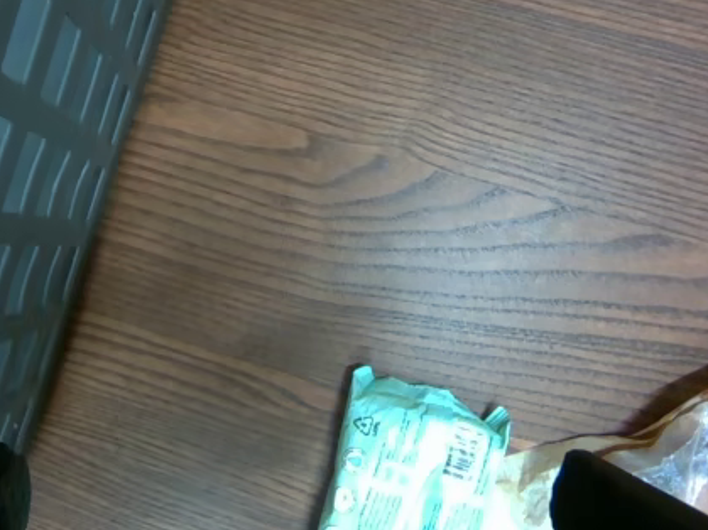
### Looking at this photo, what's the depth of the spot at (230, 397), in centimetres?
Approximately 28.0 centimetres.

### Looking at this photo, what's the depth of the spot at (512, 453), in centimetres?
Approximately 28.8 centimetres.

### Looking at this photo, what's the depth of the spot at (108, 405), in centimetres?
Approximately 27.6 centimetres.

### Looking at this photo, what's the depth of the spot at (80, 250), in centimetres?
Approximately 23.5 centimetres.

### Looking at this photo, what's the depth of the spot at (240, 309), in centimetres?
Approximately 28.1 centimetres.

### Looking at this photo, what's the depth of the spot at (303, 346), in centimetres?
Approximately 28.3 centimetres.

